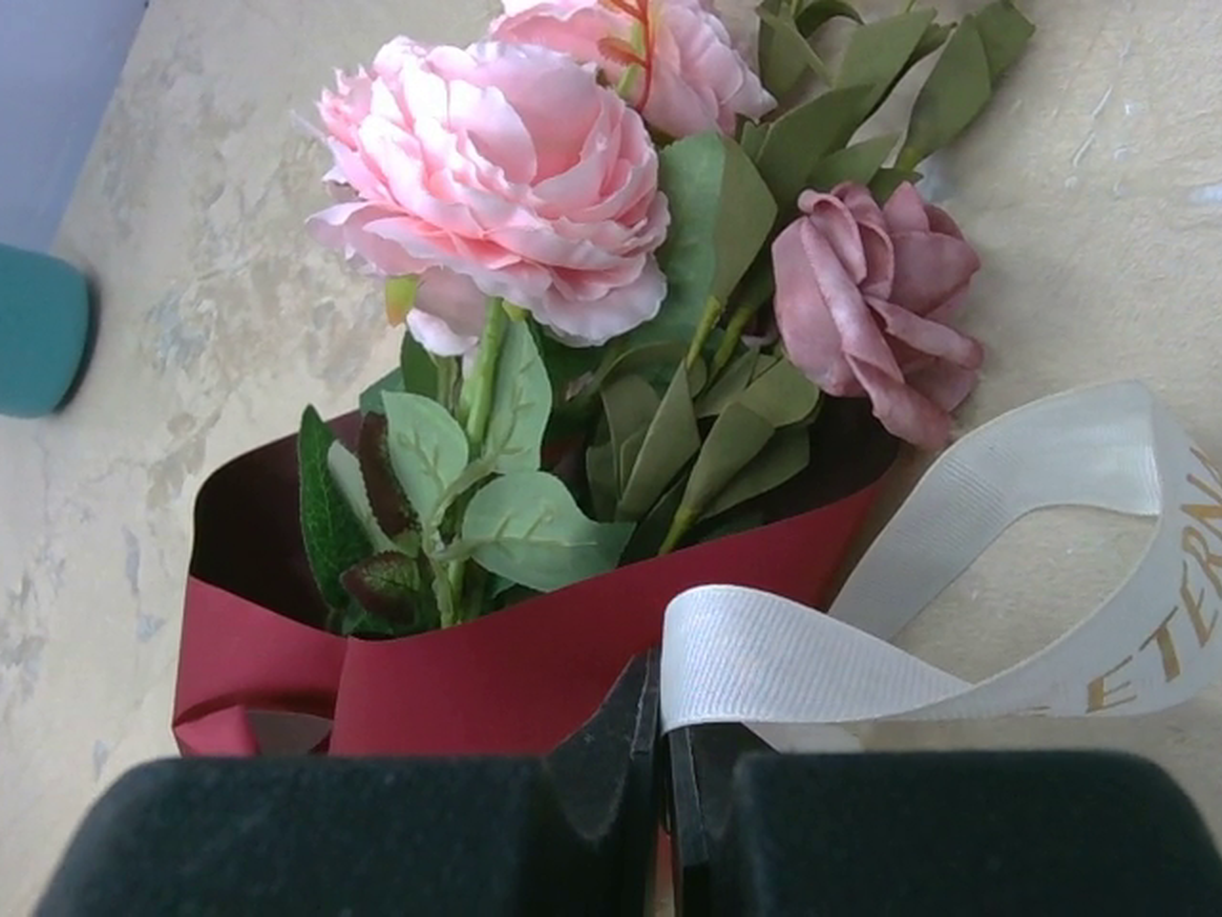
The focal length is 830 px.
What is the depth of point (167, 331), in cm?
42.8
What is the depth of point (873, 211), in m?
0.159
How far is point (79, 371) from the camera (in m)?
0.489
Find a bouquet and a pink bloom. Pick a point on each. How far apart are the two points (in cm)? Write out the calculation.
Bouquet: pixel (674, 272), depth ≈ 18.1 cm
Pink bloom: pixel (877, 266), depth ≈ 15.8 cm
Offset across the image ≈ 3.9 cm
Depth offset = 18.1 - 15.8 = 2.3 cm
Total distance = sqrt(offset across the image^2 + depth offset^2) = sqrt(3.9^2 + 2.3^2) = 4.5 cm
